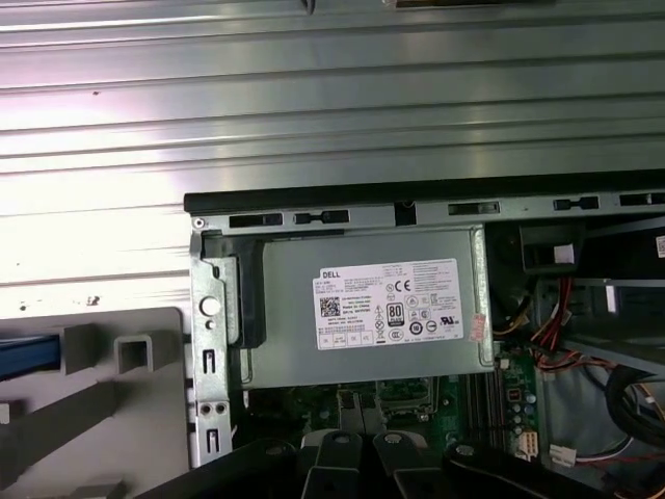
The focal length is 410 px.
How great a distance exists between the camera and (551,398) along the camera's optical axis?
370 mm

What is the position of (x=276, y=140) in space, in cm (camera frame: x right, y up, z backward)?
(-5.2, 10.6, -38.2)

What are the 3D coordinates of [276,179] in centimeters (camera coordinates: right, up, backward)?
(-5.1, 7.0, -38.0)

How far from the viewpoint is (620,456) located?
362mm

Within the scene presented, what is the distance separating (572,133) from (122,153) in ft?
1.394

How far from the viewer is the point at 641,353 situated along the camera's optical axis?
263mm

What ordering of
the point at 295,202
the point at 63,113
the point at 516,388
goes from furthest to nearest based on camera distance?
the point at 63,113 → the point at 516,388 → the point at 295,202

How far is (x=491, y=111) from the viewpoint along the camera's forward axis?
388 mm

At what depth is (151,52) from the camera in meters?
0.383

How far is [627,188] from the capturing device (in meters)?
0.214

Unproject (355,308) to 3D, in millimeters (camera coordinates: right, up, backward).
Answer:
(12, -28, -217)

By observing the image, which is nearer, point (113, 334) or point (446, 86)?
point (113, 334)

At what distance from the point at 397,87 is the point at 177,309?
0.290 meters

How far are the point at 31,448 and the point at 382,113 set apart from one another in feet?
1.212

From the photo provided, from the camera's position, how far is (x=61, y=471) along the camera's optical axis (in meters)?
0.356

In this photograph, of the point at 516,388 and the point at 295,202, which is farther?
the point at 516,388

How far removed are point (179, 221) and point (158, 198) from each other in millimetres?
30

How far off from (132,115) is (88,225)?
109 mm

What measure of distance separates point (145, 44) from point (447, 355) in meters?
0.384

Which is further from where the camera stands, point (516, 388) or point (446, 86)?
point (446, 86)

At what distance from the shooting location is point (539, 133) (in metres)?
0.388

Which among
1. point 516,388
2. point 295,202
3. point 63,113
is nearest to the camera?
point 295,202

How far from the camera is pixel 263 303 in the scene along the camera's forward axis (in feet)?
0.703
